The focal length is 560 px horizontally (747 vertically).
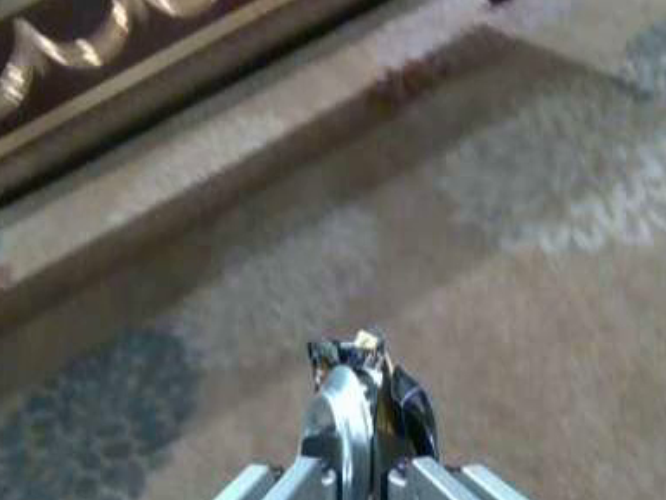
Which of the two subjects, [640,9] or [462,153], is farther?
[640,9]

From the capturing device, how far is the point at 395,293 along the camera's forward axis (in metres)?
0.732

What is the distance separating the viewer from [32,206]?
1.618 m

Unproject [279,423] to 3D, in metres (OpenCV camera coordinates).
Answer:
(-0.062, 0.149, 0.643)

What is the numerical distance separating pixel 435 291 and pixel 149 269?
581 mm

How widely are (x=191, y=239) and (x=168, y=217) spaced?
0.155 m

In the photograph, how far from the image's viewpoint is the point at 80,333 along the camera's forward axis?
38.13 inches

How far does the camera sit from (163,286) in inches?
38.64

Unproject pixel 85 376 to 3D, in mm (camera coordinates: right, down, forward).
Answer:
(-386, 147, 865)

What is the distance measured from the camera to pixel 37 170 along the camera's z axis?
5.520 ft

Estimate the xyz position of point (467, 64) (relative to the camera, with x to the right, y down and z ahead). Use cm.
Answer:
(28.4, -29.2, 119.0)

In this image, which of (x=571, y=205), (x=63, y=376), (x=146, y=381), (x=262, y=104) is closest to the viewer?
(x=571, y=205)

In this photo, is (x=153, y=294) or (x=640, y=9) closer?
(x=153, y=294)

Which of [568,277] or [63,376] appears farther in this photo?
[63,376]

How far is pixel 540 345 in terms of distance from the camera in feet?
1.920

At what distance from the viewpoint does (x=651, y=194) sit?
68.9 centimetres

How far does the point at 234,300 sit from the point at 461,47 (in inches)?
28.22

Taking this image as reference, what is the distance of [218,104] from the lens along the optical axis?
1667mm

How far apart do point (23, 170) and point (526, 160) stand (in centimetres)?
148.5

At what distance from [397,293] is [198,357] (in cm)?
29.0

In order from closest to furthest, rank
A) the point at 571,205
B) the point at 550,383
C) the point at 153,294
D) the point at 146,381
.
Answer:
the point at 550,383 → the point at 571,205 → the point at 146,381 → the point at 153,294

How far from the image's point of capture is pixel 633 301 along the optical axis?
581 millimetres

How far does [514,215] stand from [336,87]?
0.725 meters
